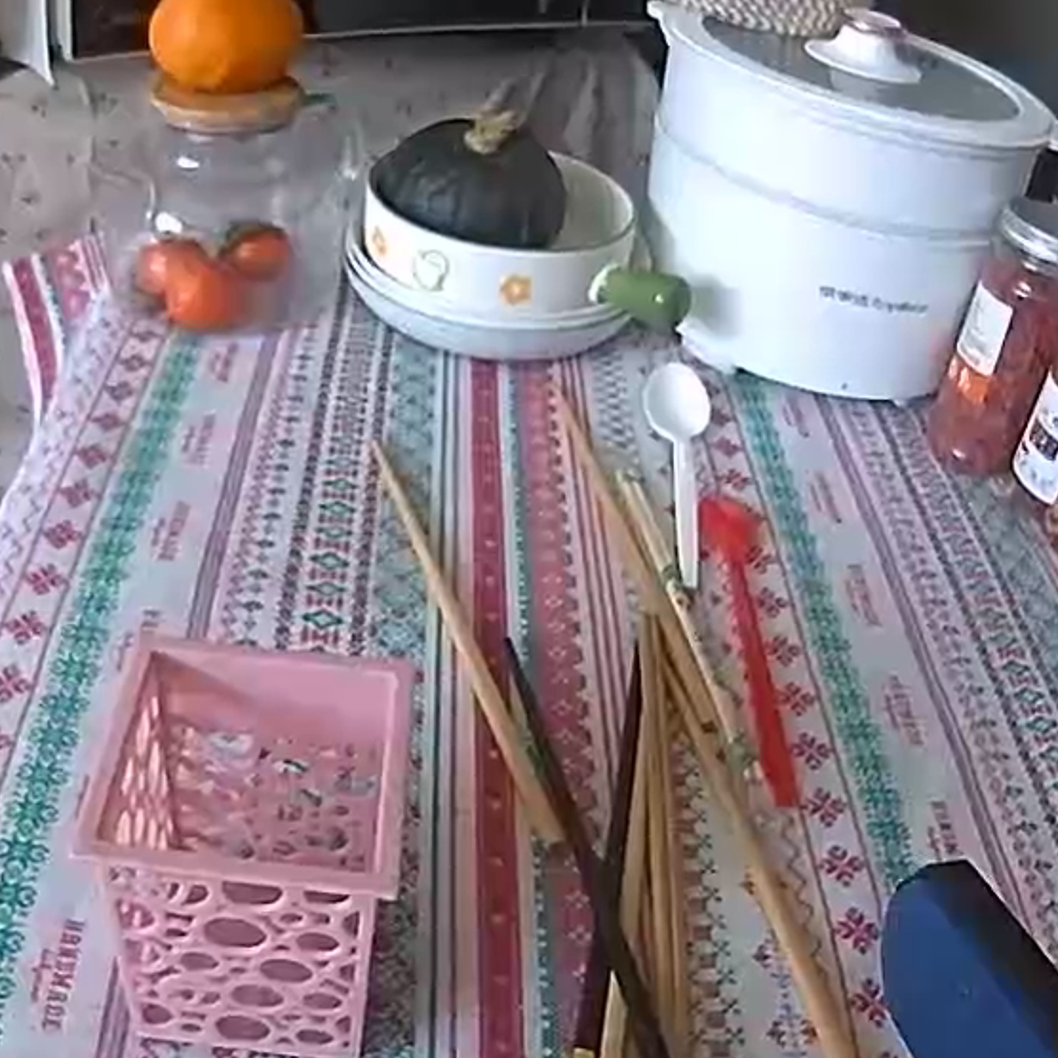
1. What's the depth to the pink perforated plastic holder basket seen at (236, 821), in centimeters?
35.3 cm
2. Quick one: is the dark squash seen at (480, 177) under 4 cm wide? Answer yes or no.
no
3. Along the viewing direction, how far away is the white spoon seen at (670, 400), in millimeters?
604 mm
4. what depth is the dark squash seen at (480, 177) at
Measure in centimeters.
59.9 cm
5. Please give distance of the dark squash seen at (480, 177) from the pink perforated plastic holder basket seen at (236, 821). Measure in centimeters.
38.3 cm
